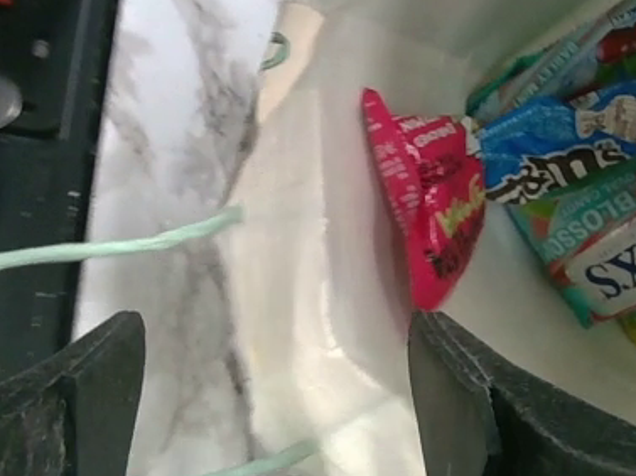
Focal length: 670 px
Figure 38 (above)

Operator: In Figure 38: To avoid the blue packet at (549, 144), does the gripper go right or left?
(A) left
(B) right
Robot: A
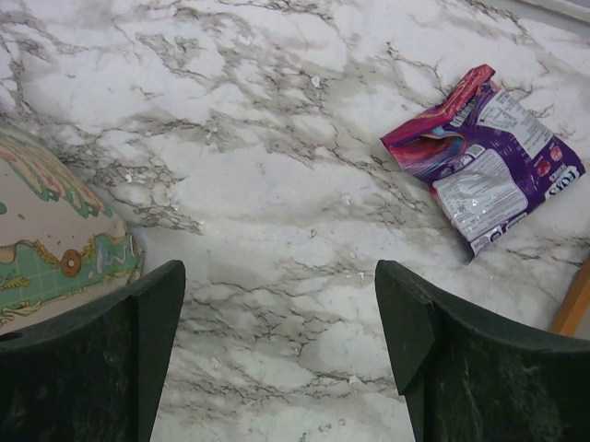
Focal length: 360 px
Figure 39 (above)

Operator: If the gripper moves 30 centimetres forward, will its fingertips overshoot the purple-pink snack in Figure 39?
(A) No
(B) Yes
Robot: B
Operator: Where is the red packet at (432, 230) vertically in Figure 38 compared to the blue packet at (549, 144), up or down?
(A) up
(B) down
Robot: B
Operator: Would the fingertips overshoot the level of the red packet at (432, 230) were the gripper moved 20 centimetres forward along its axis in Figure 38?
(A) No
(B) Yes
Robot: B
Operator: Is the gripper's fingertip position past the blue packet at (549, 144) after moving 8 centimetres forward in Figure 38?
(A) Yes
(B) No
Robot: B
